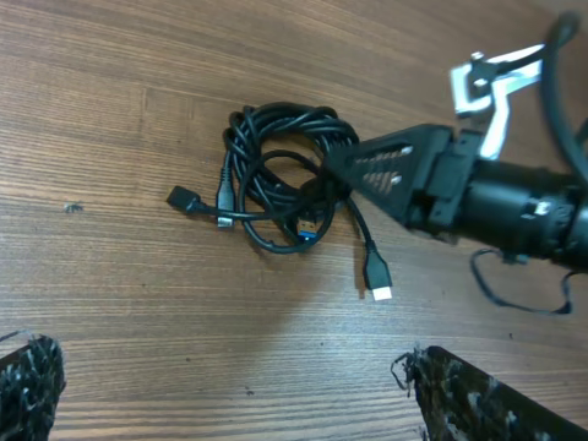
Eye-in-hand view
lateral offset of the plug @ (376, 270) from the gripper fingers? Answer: 4.6 inches right.
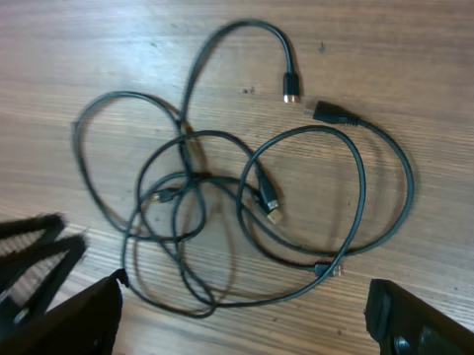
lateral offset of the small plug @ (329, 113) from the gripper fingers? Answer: 2.9 inches right.
